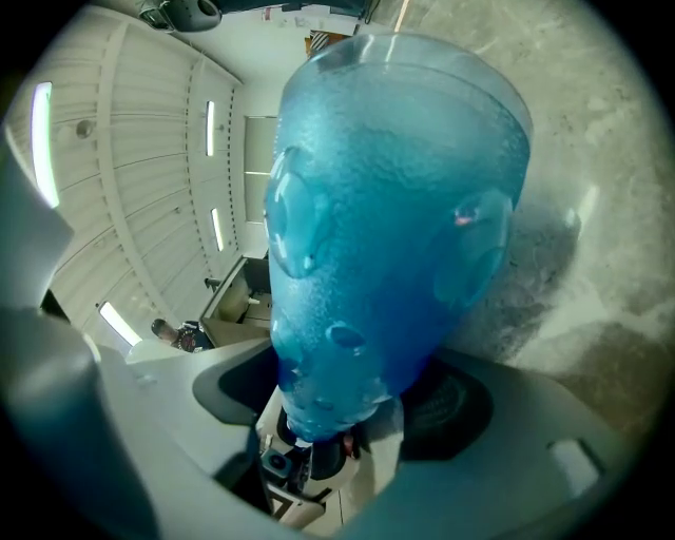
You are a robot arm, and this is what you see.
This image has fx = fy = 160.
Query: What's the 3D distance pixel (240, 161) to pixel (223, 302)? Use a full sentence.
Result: Pixel (240, 161) and pixel (223, 302) are 475 centimetres apart.
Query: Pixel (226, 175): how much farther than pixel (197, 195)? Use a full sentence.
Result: The depth of pixel (226, 175) exceeds that of pixel (197, 195) by 92 centimetres.
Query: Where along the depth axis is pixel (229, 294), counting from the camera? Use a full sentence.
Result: The camera is separated from pixel (229, 294) by 114 centimetres.
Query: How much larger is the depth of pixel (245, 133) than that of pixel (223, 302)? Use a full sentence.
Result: The additional distance from the camera to pixel (245, 133), beyond pixel (223, 302), is 234 centimetres.
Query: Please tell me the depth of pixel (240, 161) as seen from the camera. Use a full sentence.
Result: In camera coordinates, pixel (240, 161) has a depth of 381 centimetres.
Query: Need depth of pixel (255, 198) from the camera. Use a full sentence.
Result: The range from the camera to pixel (255, 198) is 459 centimetres.
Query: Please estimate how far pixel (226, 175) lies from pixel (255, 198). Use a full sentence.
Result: Going straight from pixel (226, 175) to pixel (255, 198) covers 114 centimetres.
